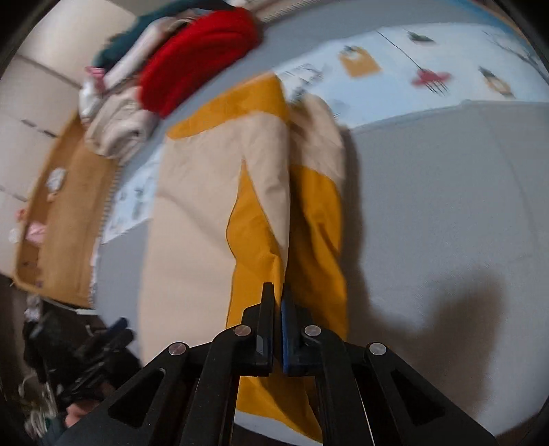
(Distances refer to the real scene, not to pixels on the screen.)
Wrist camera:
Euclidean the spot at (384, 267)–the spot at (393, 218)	48 mm.
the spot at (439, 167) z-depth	163 mm.
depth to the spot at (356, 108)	246 mm.
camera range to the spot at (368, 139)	221 mm.
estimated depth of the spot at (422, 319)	138 mm.
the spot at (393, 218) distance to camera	181 mm.
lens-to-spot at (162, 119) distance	858 mm.
